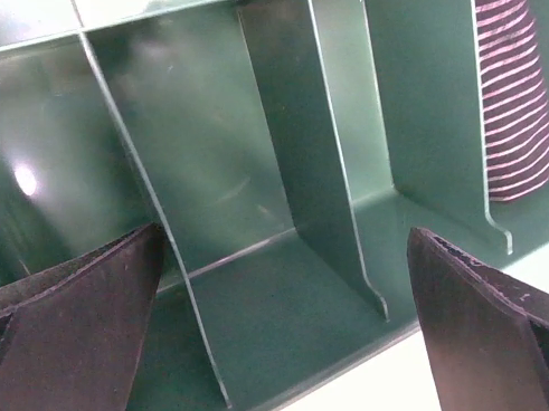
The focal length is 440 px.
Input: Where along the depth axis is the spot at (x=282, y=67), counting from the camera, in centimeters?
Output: The camera is 15.7 cm from the spot at (x=282, y=67).
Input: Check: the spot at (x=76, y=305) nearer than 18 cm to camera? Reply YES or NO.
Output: YES
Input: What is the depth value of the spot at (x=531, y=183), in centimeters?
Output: It's about 20.1 cm away.
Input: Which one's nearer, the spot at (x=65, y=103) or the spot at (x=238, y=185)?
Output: Closer: the spot at (x=65, y=103)
